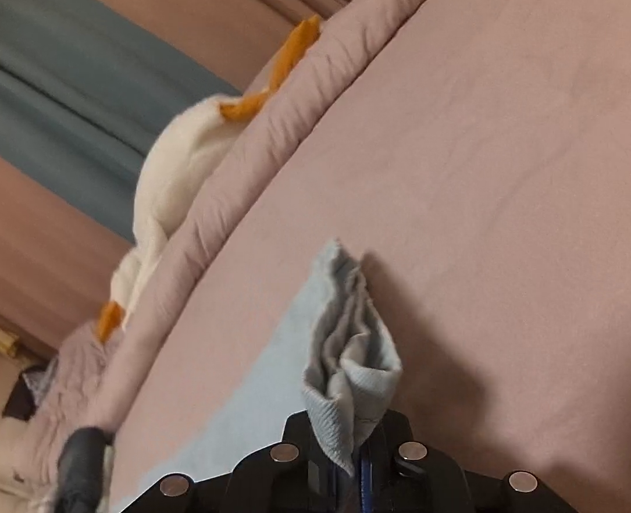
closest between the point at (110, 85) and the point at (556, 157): the point at (556, 157)
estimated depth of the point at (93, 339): 126 cm
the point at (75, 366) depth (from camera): 116 cm
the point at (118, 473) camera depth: 57 cm
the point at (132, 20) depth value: 105 cm
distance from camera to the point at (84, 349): 123 cm
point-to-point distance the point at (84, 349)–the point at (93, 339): 6 cm
